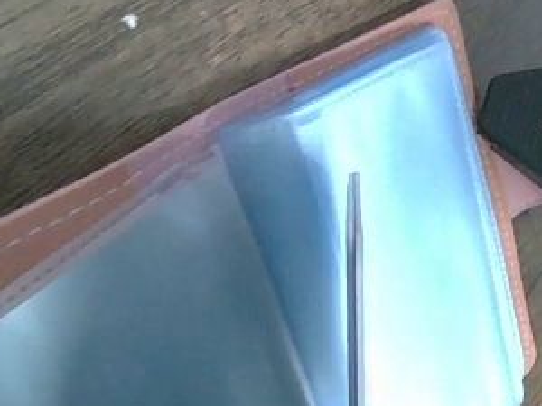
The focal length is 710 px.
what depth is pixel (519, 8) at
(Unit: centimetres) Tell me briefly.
From the viewpoint of this photo, pixel (519, 8) is 19.5 centimeters away.
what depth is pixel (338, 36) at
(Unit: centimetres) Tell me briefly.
From the viewpoint of this photo, pixel (338, 36) is 14.6 centimeters away.
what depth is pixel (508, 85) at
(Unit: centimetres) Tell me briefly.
From the viewpoint of this photo, pixel (508, 85) is 16.6 centimeters away.
